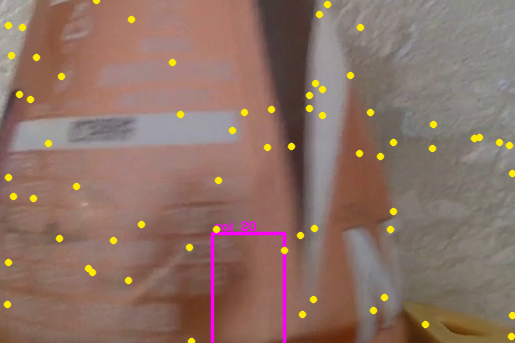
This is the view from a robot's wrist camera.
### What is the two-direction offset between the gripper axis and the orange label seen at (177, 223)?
3mm left, 42mm up.

